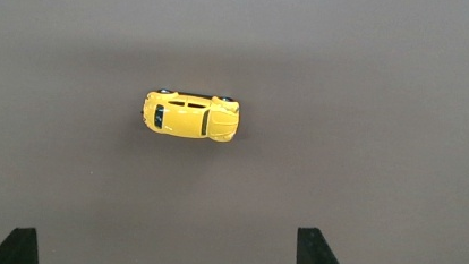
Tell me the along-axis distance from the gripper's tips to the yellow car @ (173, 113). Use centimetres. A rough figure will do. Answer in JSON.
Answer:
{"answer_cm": 30}
